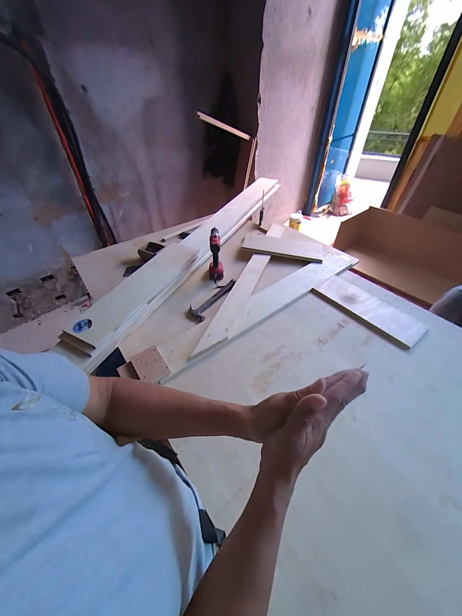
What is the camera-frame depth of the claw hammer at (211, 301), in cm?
117.9
